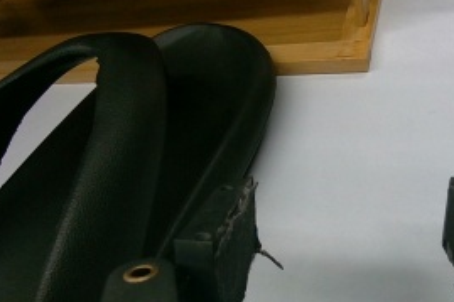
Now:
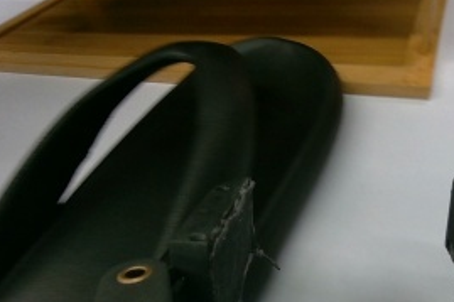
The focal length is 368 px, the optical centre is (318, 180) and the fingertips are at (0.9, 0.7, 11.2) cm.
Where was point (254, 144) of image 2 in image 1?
[165, 137]
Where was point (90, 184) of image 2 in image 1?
[1, 197]
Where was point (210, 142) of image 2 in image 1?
[109, 140]
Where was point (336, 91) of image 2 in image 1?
[269, 74]
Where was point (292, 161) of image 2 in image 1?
[218, 150]
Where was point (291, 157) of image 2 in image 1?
[217, 147]
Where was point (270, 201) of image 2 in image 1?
[193, 192]
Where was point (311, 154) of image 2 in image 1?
[239, 141]
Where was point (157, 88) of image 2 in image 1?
[80, 90]
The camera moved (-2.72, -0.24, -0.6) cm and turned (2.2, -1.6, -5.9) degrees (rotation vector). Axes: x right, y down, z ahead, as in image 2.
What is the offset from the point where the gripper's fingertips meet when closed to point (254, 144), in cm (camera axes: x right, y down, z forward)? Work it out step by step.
Match in image 1: (165, 137)
Lens distortion: small
Corrected for the turn = (165, 137) rotated by (-2.2, 1.6, 5.9) degrees = (182, 137)
Disparity in x = 182 − 254 = -72 px
Pixels from centre = 182 − 318 = -136 px
Depth = (focal length × move right − pixels from centre × move ahead) ÷ disparity = (368 × (-2.72) − (-136) × (-0.6)) ÷ (-72) = (-1000.96 − 81.6) ÷ (-72) = -1082.56 ÷ (-72) = 15.0 cm
Right of the camera = (x − centre x) × depth ÷ focal length = (254 − 318) × 15.0 ÷ 368 = -2.6 cm
Down from the camera = (y − centre y) × depth ÷ focal length = (144 − 180) × 15.0 ÷ 368 = -1.5 cm
From the fingertips = (right, down, depth) − fingertips = (-2.6, -1.5, 15.0) − (0.9, 0.7, 11.2) = (-3.5, -2.2, 3.8) cm
Would closing now pinch that exact spot? no
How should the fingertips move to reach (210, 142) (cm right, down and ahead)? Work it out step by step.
Match in image 1: (109, 140)
Lens distortion: small
Corrected for the turn = (109, 140) rotated by (-2.2, 1.6, 5.9) degrees = (128, 134)
Disparity in x = 128 − 210 = -82 px
Pixels from centre = 128 − 318 = -190 px
Depth = (focal length × move right − pixels from centre × move ahead) ÷ disparity = (368 × (-2.72) − (-190) × (-0.6)) ÷ (-82) = (-1000.96 − 114) ÷ (-82) = -1114.96 ÷ (-82) = 13.6 cm
Right of the camera = (x − centre x) × depth ÷ focal length = (210 − 318) × 13.6 ÷ 368 = -4.0 cm
Down from the camera = (y − centre y) × depth ÷ focal length = (142 − 180) × 13.6 ÷ 368 = -1.4 cm
From the fingertips = (right, down, depth) − fingertips = (-4.0, -1.4, 13.6) − (0.9, 0.7, 11.2) = (-4.9, -2.1, 2.4) cm
Would closing now pinch that exact spot? no
